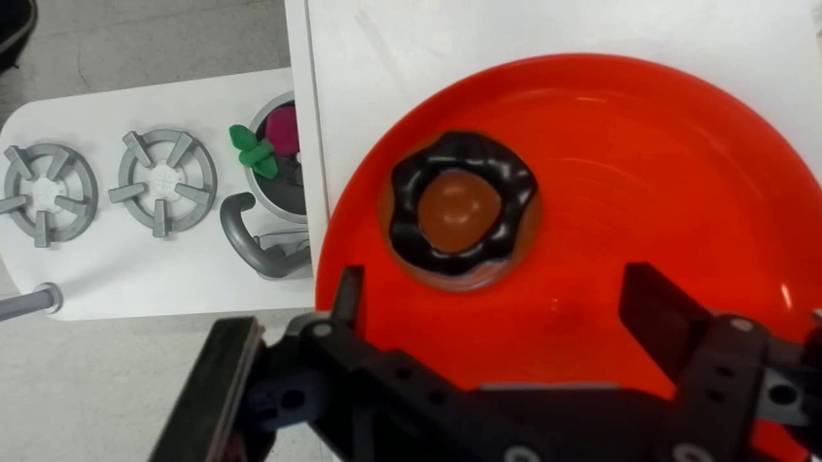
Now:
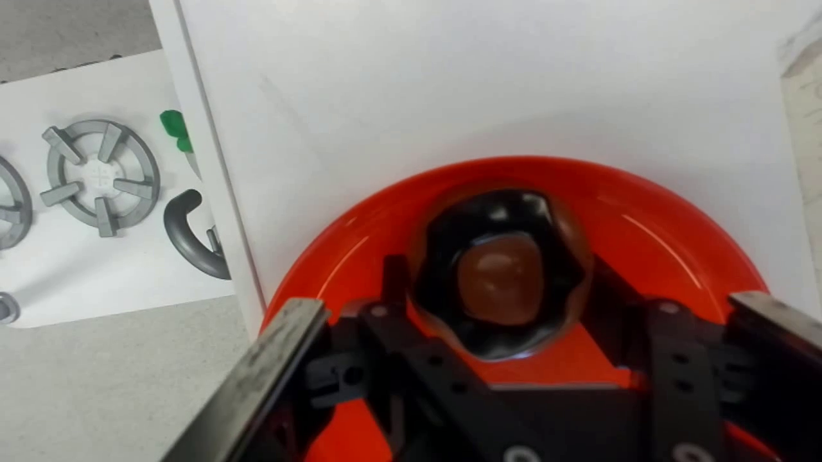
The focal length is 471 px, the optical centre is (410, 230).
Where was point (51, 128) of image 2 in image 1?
[131, 132]
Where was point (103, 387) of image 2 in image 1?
[113, 413]
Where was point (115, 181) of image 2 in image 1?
[177, 185]
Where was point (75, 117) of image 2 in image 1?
[154, 126]
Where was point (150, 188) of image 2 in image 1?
[207, 195]
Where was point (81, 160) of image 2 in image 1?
[151, 164]
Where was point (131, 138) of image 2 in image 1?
[199, 149]
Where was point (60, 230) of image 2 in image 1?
[118, 227]
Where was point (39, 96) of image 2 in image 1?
[127, 105]
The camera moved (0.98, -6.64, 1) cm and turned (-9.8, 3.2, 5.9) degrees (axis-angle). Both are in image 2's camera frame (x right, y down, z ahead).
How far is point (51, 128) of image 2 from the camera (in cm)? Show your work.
Match in image 1: (131, 132)
Lens distortion: small
Without the rotation = (131, 132) rotated by (9.8, -3.2, -5.9) degrees = (66, 73)
Parallax in y = 73 - 128 = -55 px
Pixels from centre = 73 - 230 = -157 px
Depth = (focal length * move down - pixels from centre * move ahead) / parallax = (471 * (-6.64) - (-157) * 1) / (-55) = (-3127.44 - (-157)) / (-55) = -2970.44 / (-55) = 54.0 cm
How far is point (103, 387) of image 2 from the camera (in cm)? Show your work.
Match in image 1: (113, 413)
Lens distortion: small
Without the rotation = (113, 413) rotated by (9.8, -3.2, -5.9) degrees = (109, 360)
Parallax in y = 360 - 387 = -27 px
Pixels from centre = 360 - 230 = 130 px
Depth = (focal length * move down - pixels from centre * move ahead) / parallax = (471 * (-6.64) - 130 * 1) / (-27) = (-3127.44 - 130) / (-27) = -3257.44 / (-27) = 120.6 cm
